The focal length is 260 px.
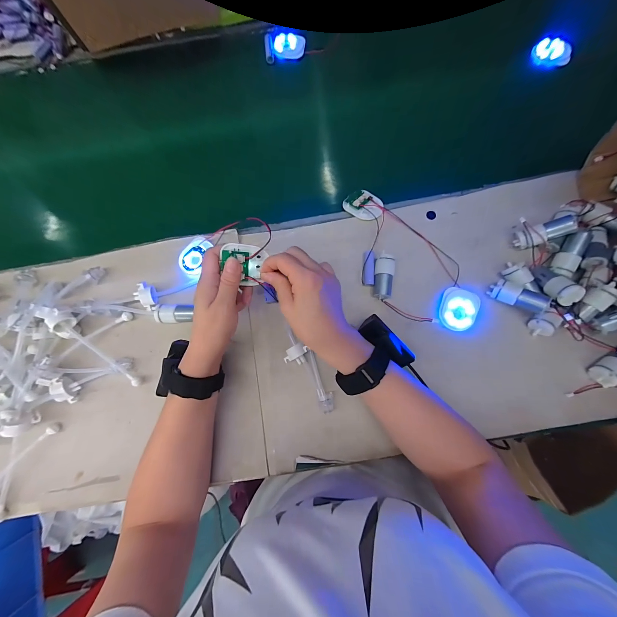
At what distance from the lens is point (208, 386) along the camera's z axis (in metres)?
0.296

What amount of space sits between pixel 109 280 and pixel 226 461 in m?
0.323

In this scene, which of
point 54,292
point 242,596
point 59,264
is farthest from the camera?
point 59,264

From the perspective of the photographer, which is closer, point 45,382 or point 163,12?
point 45,382

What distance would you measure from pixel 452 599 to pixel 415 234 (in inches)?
14.27

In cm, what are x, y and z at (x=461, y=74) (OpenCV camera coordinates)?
(30.6, -46.8, 52.9)

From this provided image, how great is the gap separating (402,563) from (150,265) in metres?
0.449

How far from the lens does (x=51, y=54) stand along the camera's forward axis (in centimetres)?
49.1

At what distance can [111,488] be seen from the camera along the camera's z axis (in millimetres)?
340

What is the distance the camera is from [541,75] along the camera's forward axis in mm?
457

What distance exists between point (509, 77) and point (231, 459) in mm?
776

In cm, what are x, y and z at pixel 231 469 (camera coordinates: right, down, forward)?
(-10.0, 20.8, 34.2)

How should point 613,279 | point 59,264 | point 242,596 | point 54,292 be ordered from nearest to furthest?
point 242,596 < point 613,279 < point 54,292 < point 59,264

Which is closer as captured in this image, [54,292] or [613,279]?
[613,279]

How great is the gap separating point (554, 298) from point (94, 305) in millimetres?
597

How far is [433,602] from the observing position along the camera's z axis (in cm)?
16.2

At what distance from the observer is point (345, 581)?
177 mm

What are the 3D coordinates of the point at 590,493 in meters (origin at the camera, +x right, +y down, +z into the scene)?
(0.929, 0.608, 0.870)

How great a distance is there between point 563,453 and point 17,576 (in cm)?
152.9

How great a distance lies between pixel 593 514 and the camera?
1.148 metres

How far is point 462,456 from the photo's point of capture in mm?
265

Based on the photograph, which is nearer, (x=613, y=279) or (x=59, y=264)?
(x=613, y=279)

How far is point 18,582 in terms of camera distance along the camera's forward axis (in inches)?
21.03
